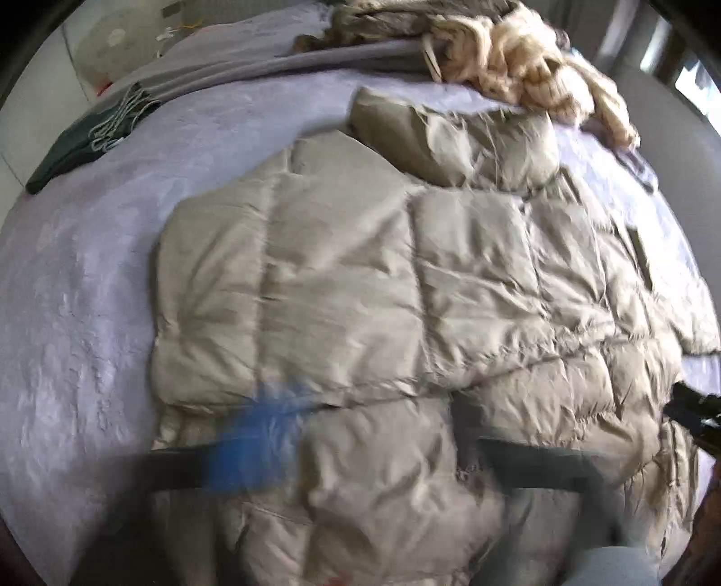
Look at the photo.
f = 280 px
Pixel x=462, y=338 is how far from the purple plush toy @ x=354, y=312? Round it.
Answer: The camera can't see the purple plush toy from here.
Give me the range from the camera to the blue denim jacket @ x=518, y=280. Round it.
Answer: There isn't a blue denim jacket in this view.
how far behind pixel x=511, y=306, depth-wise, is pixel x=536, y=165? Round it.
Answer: 5 centimeters
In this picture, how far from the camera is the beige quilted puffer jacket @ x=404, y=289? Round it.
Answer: 17 centimeters
